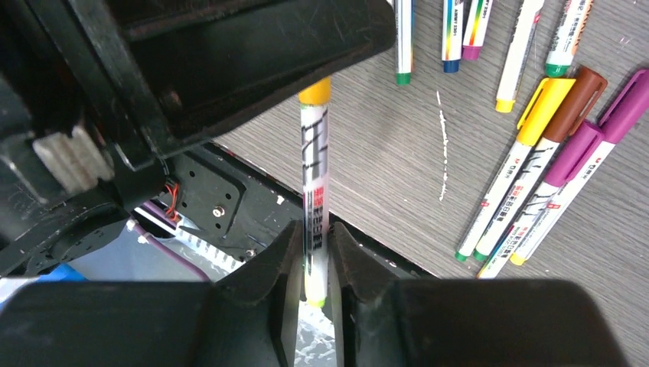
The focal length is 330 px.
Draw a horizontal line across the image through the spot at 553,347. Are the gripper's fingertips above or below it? Above.
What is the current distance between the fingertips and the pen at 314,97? Approx. 6.2 centimetres.
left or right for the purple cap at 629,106 Right.
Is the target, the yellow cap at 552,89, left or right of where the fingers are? Right.
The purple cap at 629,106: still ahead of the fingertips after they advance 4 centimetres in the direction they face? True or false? True.
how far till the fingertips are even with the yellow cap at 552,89 Approx. 7.7 centimetres.
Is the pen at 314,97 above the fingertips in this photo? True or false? True.
